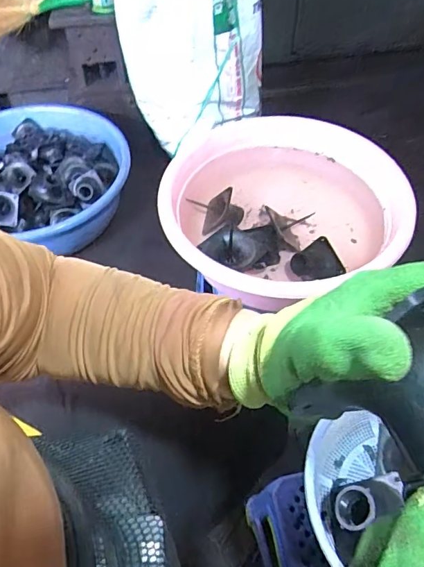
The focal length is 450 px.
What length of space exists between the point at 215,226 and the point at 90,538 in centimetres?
63.5

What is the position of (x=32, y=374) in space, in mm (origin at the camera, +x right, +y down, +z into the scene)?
(-136, 69, 339)

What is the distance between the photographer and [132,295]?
0.302 meters

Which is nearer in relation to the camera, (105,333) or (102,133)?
(105,333)

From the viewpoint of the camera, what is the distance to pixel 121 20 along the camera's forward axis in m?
1.279

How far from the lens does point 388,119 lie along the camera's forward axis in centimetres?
203.2

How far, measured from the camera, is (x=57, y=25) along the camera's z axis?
1.452m

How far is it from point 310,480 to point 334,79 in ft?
6.284

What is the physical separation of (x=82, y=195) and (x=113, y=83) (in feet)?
1.648

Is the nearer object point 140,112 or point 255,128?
point 255,128

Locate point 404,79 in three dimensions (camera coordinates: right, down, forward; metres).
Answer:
(0.826, -0.873, 1.936)

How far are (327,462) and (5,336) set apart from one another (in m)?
0.445

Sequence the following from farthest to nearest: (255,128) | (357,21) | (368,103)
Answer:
(368,103)
(357,21)
(255,128)

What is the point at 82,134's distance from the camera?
1535 mm

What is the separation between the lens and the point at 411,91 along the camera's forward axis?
1955 millimetres

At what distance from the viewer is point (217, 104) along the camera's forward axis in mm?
1440

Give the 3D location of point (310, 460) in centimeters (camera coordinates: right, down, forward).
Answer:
(10.8, 19.4, 49.3)

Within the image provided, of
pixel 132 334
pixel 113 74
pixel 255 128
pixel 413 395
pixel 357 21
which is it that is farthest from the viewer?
pixel 357 21

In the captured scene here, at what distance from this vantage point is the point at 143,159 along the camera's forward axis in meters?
1.667

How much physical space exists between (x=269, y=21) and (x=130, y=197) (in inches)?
35.73

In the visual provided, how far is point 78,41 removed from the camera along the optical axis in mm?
1469

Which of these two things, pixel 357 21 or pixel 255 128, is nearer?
pixel 255 128

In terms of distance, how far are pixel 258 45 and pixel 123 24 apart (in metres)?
0.408
